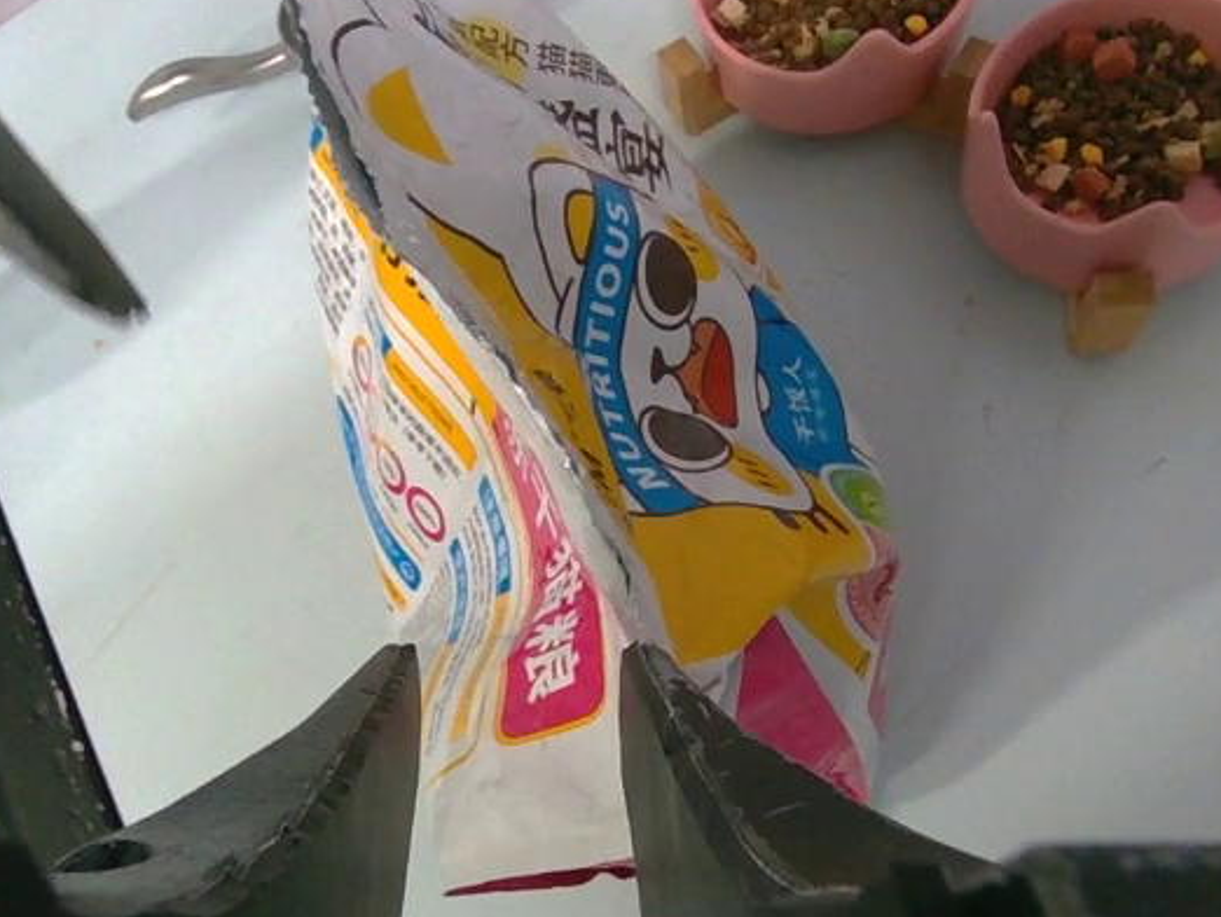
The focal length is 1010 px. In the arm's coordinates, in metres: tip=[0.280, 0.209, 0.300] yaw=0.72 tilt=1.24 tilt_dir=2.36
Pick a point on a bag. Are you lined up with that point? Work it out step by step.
Bag: pixel (642, 433)
Going straight down, the gripper lands at: (570, 721)
Gap right in the image ≈ 0.013 m
Gap up in the image ≈ 0.079 m
Image right, in the arm's axes = (cos(yaw), sin(yaw)) = (cos(0.72), sin(0.72)) = (0.752, 0.659)
Image up, in the arm's axes = (-sin(yaw), cos(yaw)) = (-0.659, 0.752)
Move = gap right · image right + gap up · image up = 0.013 · (0.752, 0.659) + 0.079 · (-0.659, 0.752) = (-0.042, 0.068) m
Target = tip + move = (0.280, 0.209) + (-0.042, 0.068) = (0.238, 0.277) m
Distance to move = √((-0.042)² + 0.068²) = 0.080 m
Lined up (within 0.02 m)? 0.080 ≥ 0.02, so no
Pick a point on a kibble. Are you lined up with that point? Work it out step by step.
Kibble: pixel (1123, 113)
Going straight down, the gripper lands at: (570, 721)
Gap right in the image ≈ 0.210 m
Gap up in the image ≈ 0.280 m
Image right, in the arm's axes = (cos(yaw), sin(yaw)) = (cos(0.72), sin(0.72)) = (0.752, 0.659)
Image up, in the arm's axes = (-sin(yaw), cos(yaw)) = (-0.659, 0.752)
Move = gap right · image right + gap up · image up = 0.210 · (0.752, 0.659) + 0.280 · (-0.659, 0.752) = (-0.027, 0.349) m
Target = tip + move = (0.280, 0.209) + (-0.027, 0.349) = (0.253, 0.558) m
Distance to move = √((-0.027)² + 0.349²) = 0.350 m
Lined up (within 0.02 m)? 0.350 ≥ 0.02, so no
